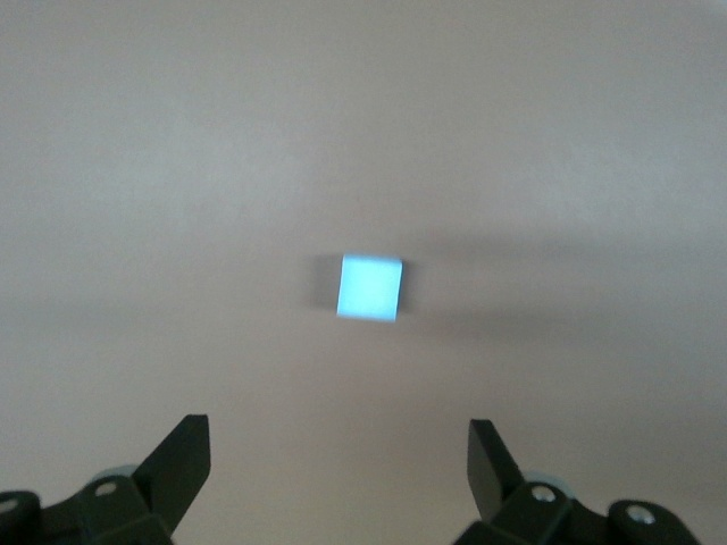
Q: Sideways move to line up with the blue block at (370,287), please. Tell me briefly.
A: 1.4 centimeters right or so.
Q: If the hand keeps moving straight where it points, how far until the fingertips are level with the blue block at (370,287)? Tell me briefly.
A: 29.3 centimeters or so.
Q: Vertically, in the gripper's view, how far is the blue block at (370,287) from the jaws' center line? Tell me briefly.
A: Nudge it 2.6 centimeters up.
